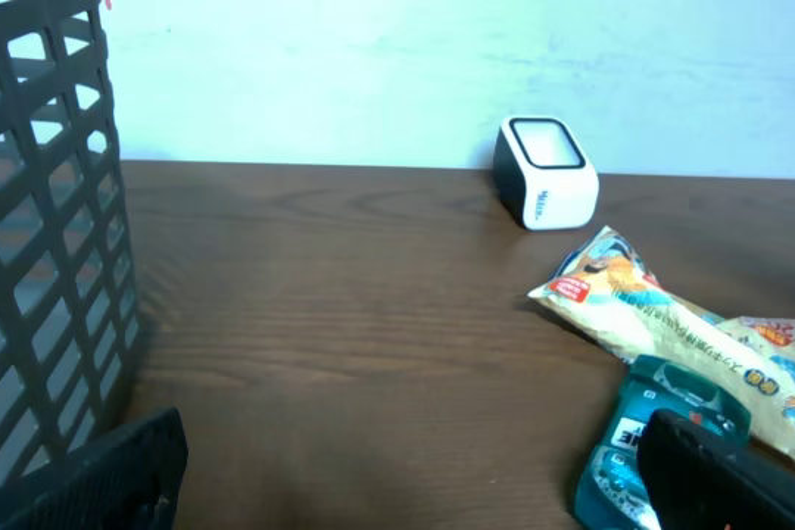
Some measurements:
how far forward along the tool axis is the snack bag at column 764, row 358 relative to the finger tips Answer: approx. 189 mm
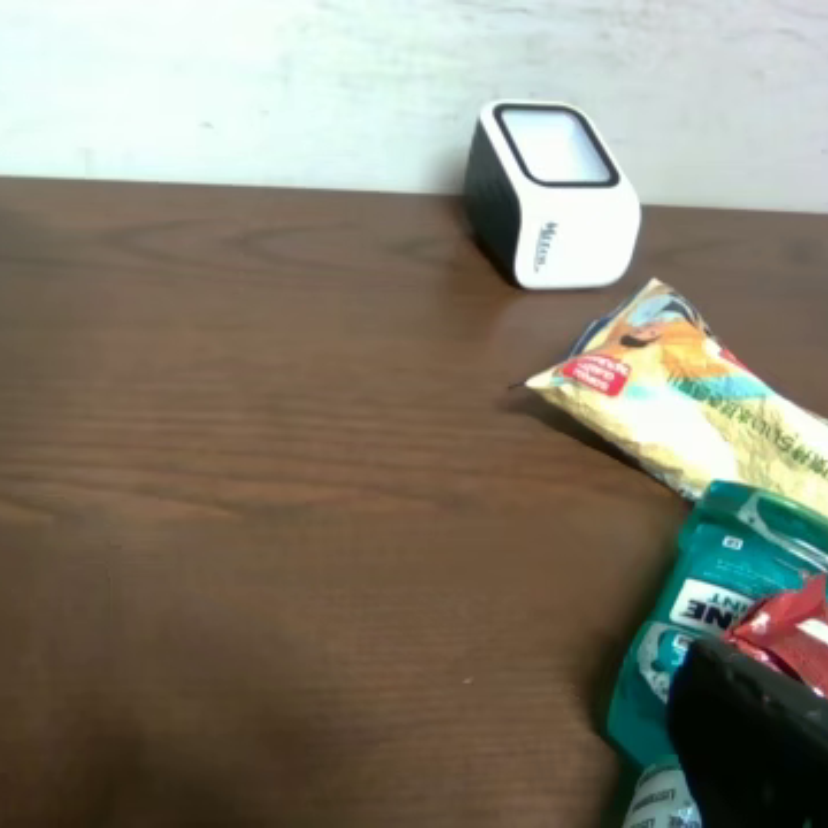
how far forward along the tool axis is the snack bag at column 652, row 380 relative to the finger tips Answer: approx. 242 mm
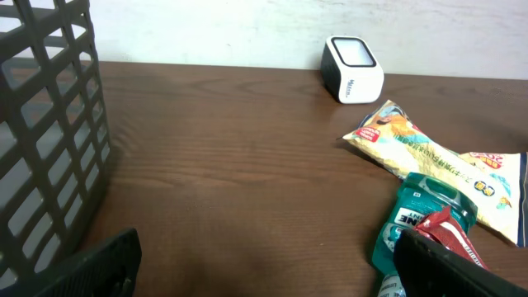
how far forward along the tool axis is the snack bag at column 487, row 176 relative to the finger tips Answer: approx. 183 mm
